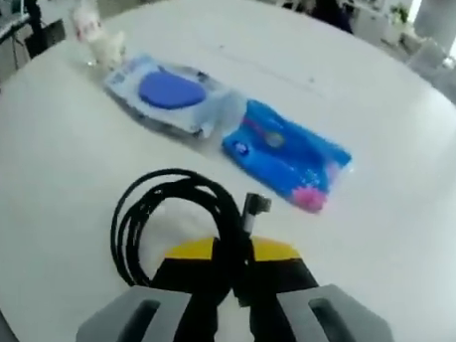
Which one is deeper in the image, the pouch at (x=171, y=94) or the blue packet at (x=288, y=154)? the pouch
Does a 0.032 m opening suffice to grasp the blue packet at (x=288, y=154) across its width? nope
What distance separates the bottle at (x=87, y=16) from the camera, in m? 0.272 m
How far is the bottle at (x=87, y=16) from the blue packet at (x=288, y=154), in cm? 42.5 cm
